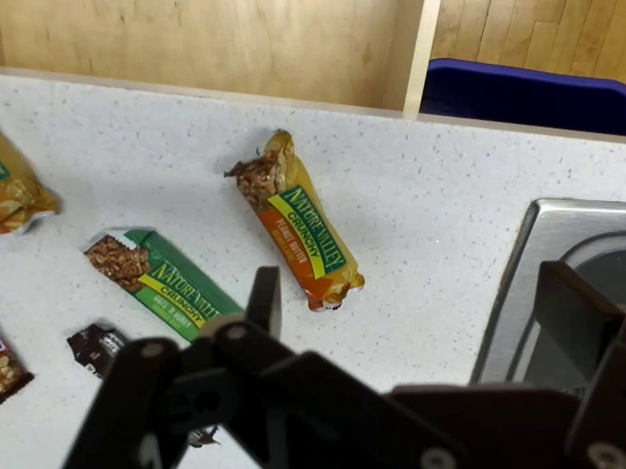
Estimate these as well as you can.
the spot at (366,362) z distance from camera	38.8cm
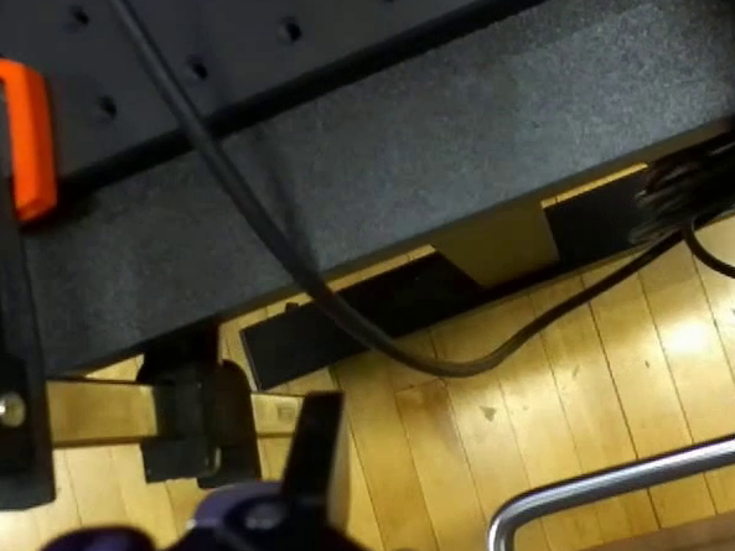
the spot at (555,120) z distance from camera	21.5cm
